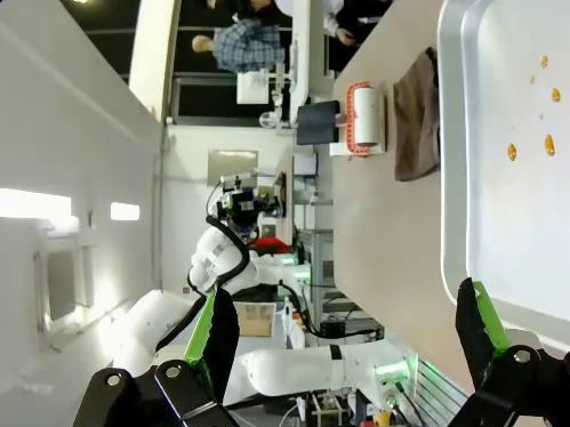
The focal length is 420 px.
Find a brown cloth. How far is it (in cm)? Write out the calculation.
Position in the image: (416, 91)
Edges: (415, 62), (418, 177)
Apparent size = √((418 − 415)² + (177 − 62)²) = 115 px
Actual size ≈ 17.1 cm
Depth = focal length × actual size / apparent size = 420 × 17.1 / 115 = 62.5 cm
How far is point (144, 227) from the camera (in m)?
4.983
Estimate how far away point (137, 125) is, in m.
4.829
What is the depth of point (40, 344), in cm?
217.1
